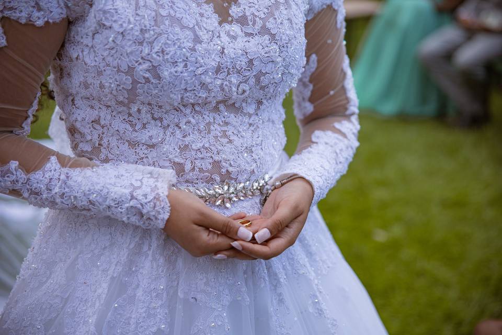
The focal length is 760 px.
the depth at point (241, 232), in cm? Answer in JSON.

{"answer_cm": 85.5}

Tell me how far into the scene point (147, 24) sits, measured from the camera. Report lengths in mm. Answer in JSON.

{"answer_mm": 846}

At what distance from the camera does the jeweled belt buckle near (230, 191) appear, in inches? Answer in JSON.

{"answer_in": 37.0}

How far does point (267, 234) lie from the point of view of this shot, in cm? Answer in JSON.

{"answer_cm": 86.7}

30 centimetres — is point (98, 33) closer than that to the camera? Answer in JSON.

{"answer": false}

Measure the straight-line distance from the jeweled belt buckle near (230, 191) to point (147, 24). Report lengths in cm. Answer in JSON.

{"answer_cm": 23.1}

